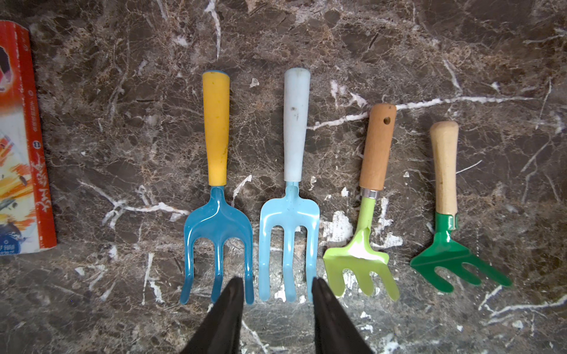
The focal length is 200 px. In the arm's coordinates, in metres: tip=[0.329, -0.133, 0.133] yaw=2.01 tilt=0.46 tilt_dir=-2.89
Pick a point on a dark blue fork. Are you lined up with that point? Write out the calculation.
Dark blue fork: pixel (218, 226)
Going straight down, the gripper lands at: (267, 226)
Offset right in the image ≈ -0.050 m
Offset up in the image ≈ 0.000 m
Image right, in the arm's axes = (cos(yaw), sin(yaw)) = (cos(2.01), sin(2.01)) = (-0.425, 0.905)
Image up, in the arm's axes = (-sin(yaw), cos(yaw)) = (-0.905, -0.425)
Move = offset right × image right + offset up × image up = -0.050 × (-0.425, 0.905) + 0.000 × (-0.905, -0.425) = (0.021, -0.045) m
Target = tip + move = (0.329, -0.133) + (0.021, -0.045) = (0.350, -0.178) m
Length of the move = √(0.021² + (-0.045)²) = 0.050 m
Lined up (within 0.02 m)? 0.050 ≥ 0.02, so no
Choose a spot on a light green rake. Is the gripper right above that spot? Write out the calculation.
Light green rake: pixel (359, 260)
Going straight down, the gripper lands at: (267, 226)
Offset right in the image ≈ 0.099 m
Offset up in the image ≈ -0.039 m
Image right, in the arm's axes = (cos(yaw), sin(yaw)) = (cos(2.01), sin(2.01)) = (-0.425, 0.905)
Image up, in the arm's axes = (-sin(yaw), cos(yaw)) = (-0.905, -0.425)
Move = offset right × image right + offset up × image up = 0.099 × (-0.425, 0.905) + (-0.039) × (-0.905, -0.425) = (-0.007, 0.106) m
Target = tip + move = (0.329, -0.133) + (-0.007, 0.106) = (0.322, -0.027) m
Length of the move = √((-0.007)² + 0.106²) = 0.106 m
Lined up (within 0.02 m)? 0.106 ≥ 0.02, so no
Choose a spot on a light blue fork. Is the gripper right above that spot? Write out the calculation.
Light blue fork: pixel (289, 220)
Going straight down, the gripper lands at: (267, 226)
Offset right in the image ≈ 0.023 m
Offset up in the image ≈ 0.005 m
Image right, in the arm's axes = (cos(yaw), sin(yaw)) = (cos(2.01), sin(2.01)) = (-0.425, 0.905)
Image up, in the arm's axes = (-sin(yaw), cos(yaw)) = (-0.905, -0.425)
Move = offset right × image right + offset up × image up = 0.023 × (-0.425, 0.905) + 0.005 × (-0.905, -0.425) = (-0.014, 0.019) m
Target = tip + move = (0.329, -0.133) + (-0.014, 0.019) = (0.315, -0.114) m
Length of the move = √((-0.014)² + 0.019²) = 0.024 m
Lined up (within 0.02 m)? 0.024 ≥ 0.02, so no
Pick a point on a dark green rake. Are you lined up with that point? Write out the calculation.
Dark green rake: pixel (451, 260)
Going straight down, the gripper lands at: (267, 226)
Offset right in the image ≈ 0.199 m
Offset up in the image ≈ -0.038 m
Image right, in the arm's axes = (cos(yaw), sin(yaw)) = (cos(2.01), sin(2.01)) = (-0.425, 0.905)
Image up, in the arm's axes = (-sin(yaw), cos(yaw)) = (-0.905, -0.425)
Move = offset right × image right + offset up × image up = 0.199 × (-0.425, 0.905) + (-0.038) × (-0.905, -0.425) = (-0.050, 0.196) m
Target = tip + move = (0.329, -0.133) + (-0.050, 0.196) = (0.279, 0.063) m
Length of the move = √((-0.050)² + 0.196²) = 0.202 m
Lined up (within 0.02 m)? 0.202 ≥ 0.02, so no
